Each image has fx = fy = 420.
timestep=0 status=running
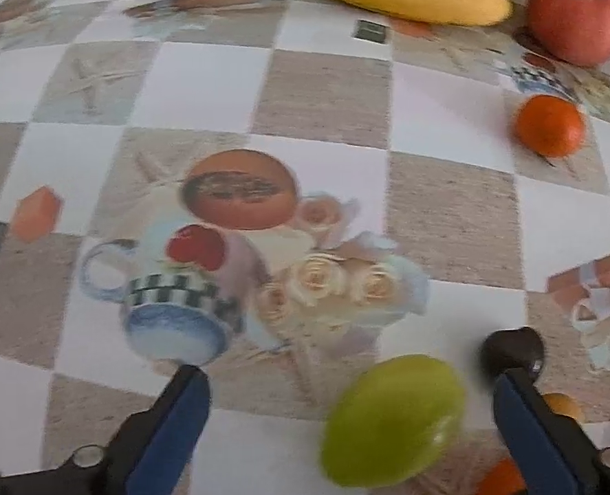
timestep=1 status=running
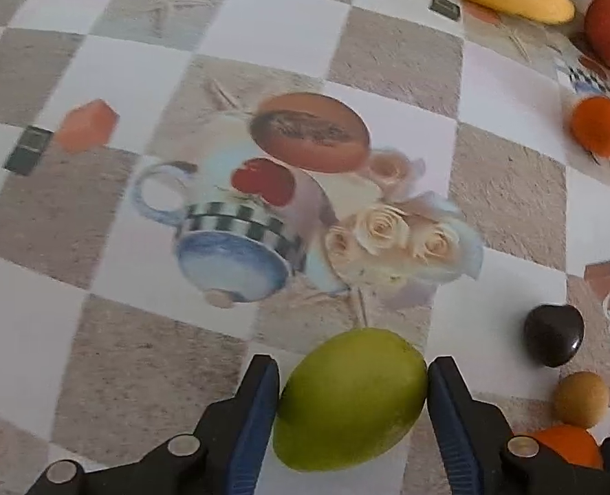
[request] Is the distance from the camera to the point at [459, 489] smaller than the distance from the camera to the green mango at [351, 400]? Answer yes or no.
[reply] Yes.
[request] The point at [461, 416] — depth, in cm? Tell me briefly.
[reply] 8.9 centimetres from the camera.
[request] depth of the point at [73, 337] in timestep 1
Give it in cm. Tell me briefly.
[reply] 14.4 centimetres from the camera.
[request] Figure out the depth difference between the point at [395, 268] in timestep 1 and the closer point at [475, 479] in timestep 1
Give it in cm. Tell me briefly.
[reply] I'd say 9.6 centimetres.
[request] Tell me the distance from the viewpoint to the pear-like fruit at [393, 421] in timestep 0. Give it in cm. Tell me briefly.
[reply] Depth: 11.8 centimetres.
